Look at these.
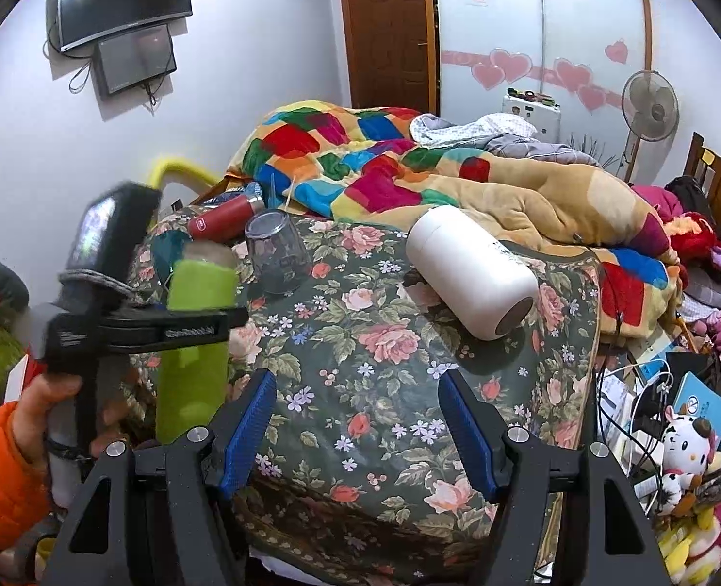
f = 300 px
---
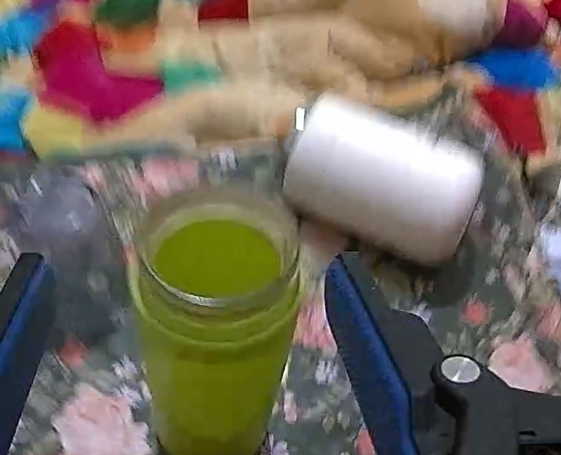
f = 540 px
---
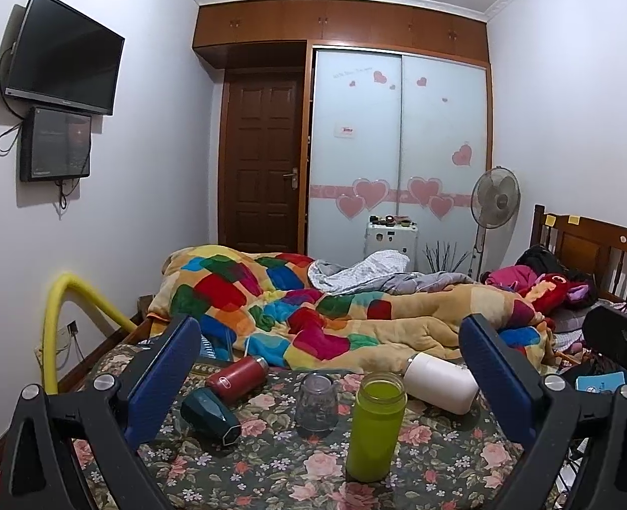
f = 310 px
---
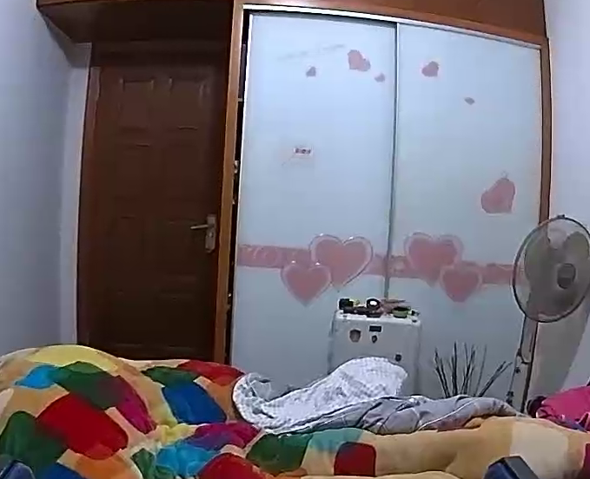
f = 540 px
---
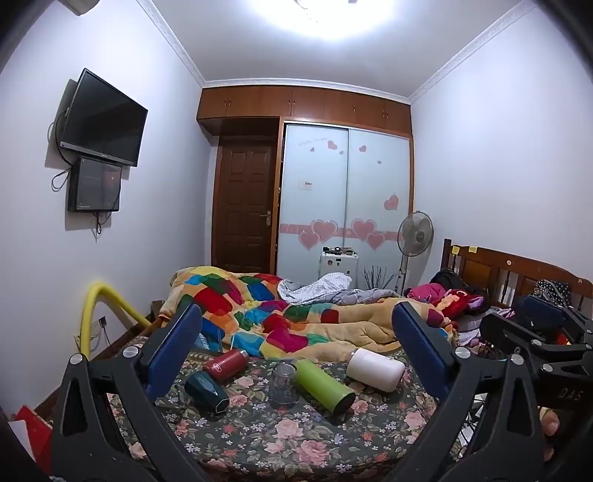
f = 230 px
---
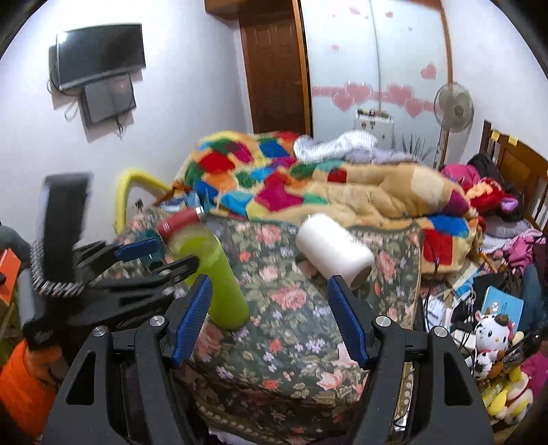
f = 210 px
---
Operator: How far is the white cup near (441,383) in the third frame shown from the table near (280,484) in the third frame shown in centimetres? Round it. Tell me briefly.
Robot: Just about 30 cm.
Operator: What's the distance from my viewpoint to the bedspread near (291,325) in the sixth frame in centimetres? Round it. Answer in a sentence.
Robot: The camera is 31 cm from the bedspread near (291,325) in the sixth frame.
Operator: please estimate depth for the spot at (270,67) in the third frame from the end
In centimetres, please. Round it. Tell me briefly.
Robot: Somewhere near 241 cm.
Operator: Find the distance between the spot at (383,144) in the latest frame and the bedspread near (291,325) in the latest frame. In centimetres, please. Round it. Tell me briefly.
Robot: Best guess: 180 cm.
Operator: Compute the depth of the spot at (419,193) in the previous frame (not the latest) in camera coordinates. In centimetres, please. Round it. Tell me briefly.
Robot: Close to 223 cm.
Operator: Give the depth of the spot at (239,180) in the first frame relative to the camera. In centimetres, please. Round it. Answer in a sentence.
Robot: The spot at (239,180) in the first frame sits about 90 cm away.
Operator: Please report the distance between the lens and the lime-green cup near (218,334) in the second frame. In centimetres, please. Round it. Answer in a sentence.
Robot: That's 17 cm.
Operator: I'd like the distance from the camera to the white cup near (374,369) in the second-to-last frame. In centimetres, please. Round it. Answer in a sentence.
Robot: The white cup near (374,369) in the second-to-last frame sits about 45 cm away.
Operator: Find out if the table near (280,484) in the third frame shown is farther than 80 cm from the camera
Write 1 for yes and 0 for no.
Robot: 0
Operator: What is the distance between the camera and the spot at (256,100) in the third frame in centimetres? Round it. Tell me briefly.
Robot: 276 cm, roughly.
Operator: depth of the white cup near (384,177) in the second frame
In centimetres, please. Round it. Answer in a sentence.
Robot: The depth is 36 cm.
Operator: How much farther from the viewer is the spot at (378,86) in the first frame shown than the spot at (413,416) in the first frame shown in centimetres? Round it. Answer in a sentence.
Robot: The spot at (378,86) in the first frame shown is farther by 209 cm.
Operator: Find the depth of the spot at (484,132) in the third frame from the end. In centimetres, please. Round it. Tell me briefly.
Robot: About 244 cm.
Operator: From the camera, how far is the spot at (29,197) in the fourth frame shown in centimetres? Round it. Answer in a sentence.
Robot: I'd say 246 cm.
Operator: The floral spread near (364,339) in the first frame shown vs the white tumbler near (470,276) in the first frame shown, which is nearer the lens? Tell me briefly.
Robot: Should be the white tumbler.
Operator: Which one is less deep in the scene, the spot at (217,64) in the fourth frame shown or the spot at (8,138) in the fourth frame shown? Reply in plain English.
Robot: The spot at (8,138) in the fourth frame shown, I think.
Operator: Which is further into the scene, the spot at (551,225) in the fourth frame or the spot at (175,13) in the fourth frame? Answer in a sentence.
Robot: The more distant is the spot at (175,13) in the fourth frame.
